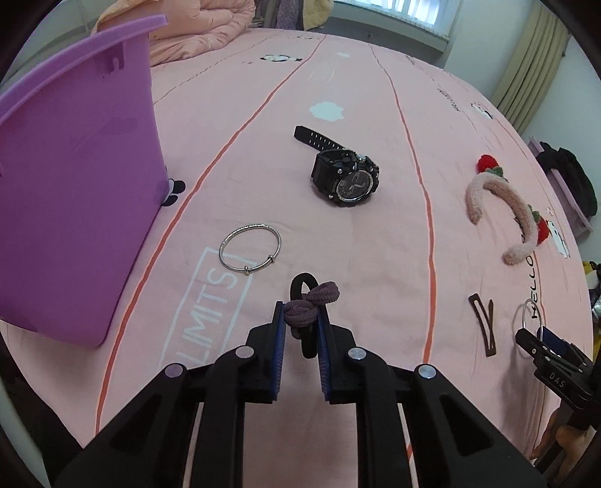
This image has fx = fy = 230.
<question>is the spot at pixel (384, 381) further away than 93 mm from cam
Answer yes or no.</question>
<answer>no</answer>
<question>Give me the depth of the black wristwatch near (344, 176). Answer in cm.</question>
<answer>19.9 cm</answer>
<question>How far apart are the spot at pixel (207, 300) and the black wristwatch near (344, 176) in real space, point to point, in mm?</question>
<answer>158 mm</answer>
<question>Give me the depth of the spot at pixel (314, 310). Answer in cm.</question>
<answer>11.0 cm</answer>
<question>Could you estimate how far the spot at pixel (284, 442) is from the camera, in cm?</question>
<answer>11.8 cm</answer>
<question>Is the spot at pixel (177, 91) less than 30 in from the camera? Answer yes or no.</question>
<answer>yes</answer>
